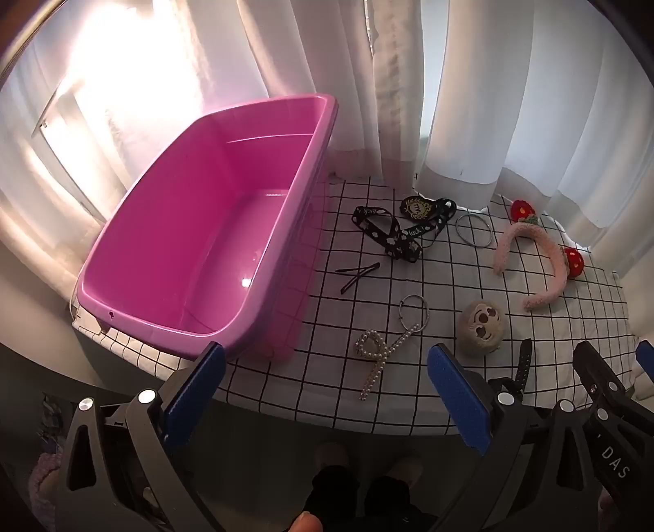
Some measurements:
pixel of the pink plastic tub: (204, 228)
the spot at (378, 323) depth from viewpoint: 32 cm
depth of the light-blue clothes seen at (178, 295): light-blue clothes not found
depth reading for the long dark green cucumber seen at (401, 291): not in view
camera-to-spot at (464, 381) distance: 8 cm
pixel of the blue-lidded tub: not in this picture
